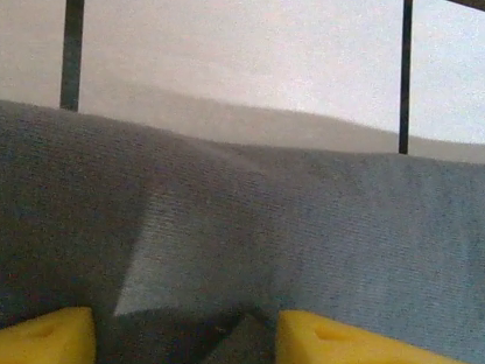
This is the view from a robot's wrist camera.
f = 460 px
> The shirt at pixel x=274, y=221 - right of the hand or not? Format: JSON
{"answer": true}
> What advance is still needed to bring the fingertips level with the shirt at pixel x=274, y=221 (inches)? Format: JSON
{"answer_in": 0.6}
